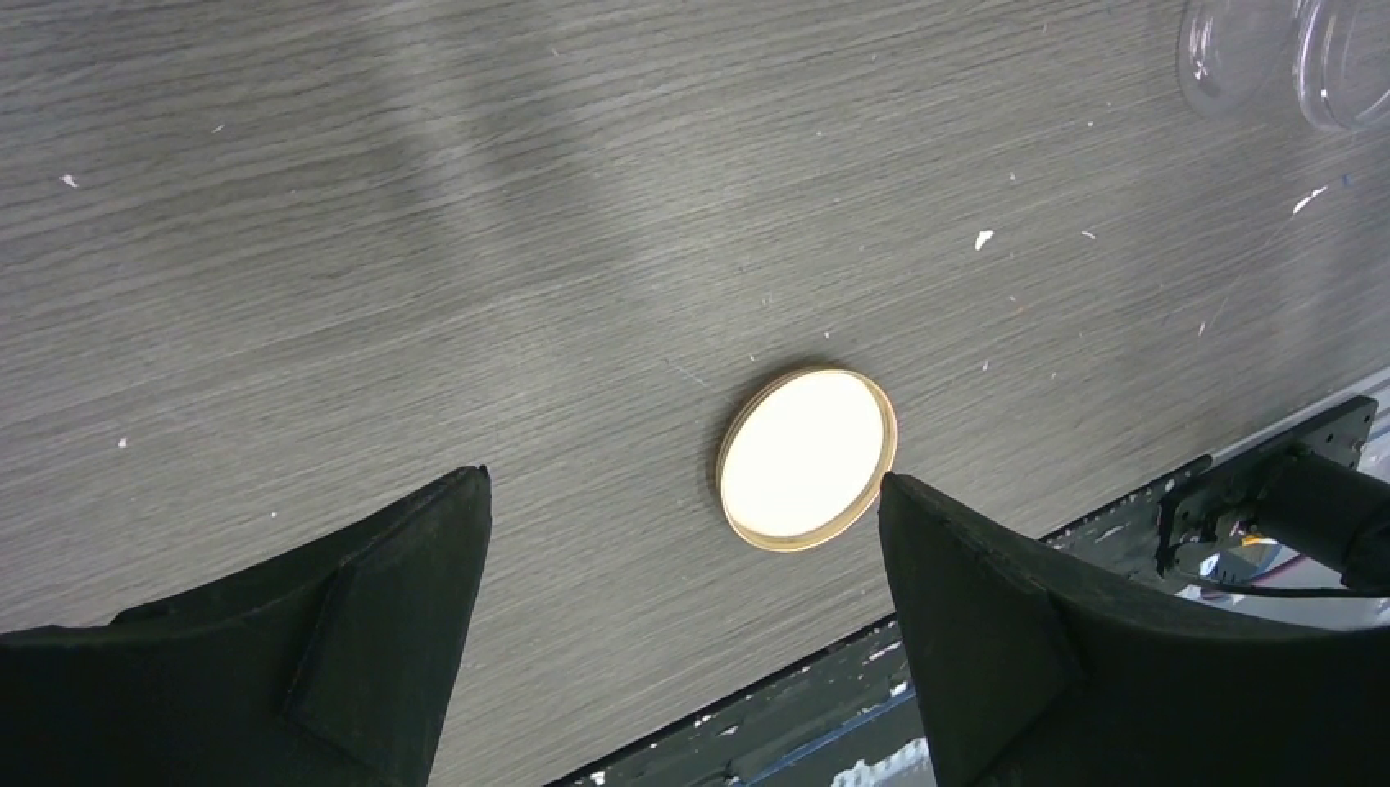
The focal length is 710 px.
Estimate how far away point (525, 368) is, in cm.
24.3
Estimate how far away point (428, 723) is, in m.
0.12
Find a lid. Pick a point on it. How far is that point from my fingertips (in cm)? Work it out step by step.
Where the fingertips would meet: pixel (683, 483), depth ≈ 14.9 cm
Lid: pixel (808, 450), depth ≈ 30.3 cm
Ahead = object depth - fingertip depth = 30.3 - 14.9 = 15.4 cm
Right of the fingertips ≈ 5.1 cm
Down from the fingertips ≈ 0.4 cm
Distance = √(ahead² + right² + down²) = √(15.4² + 5.1² + 0.4²) = 16.2 cm
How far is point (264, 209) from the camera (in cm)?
19.4
